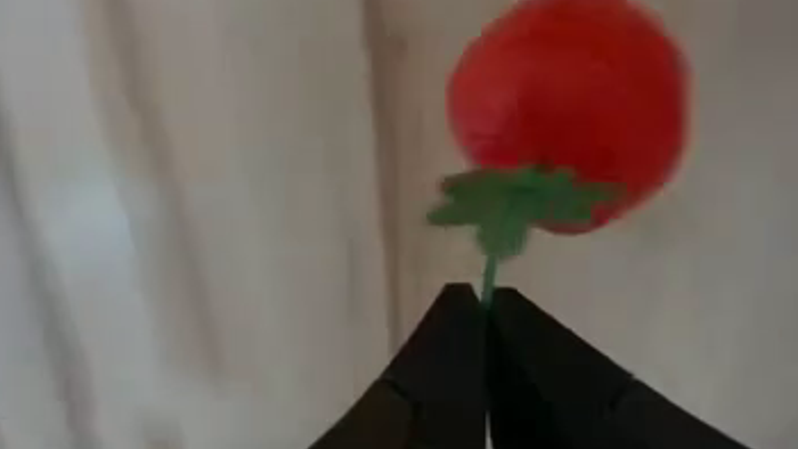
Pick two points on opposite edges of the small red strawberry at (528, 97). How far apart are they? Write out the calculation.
Real size ≈ 3.6 cm
Edges: (483, 32), (612, 217)
Size in the image = √((612 − 483)² + (217 − 32)²) = 226 px
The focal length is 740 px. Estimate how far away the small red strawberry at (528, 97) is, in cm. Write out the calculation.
Depth = focal length × real size / size in the image = 740 × 3.6 / 226 = 11.8 cm
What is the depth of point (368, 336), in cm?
22.7
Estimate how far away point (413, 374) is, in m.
0.076
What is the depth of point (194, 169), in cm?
22.3
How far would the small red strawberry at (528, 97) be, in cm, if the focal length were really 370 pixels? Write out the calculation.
Depth = focal length × real size / size in the image = 370 × 3.6 / 226 = 5.9 cm
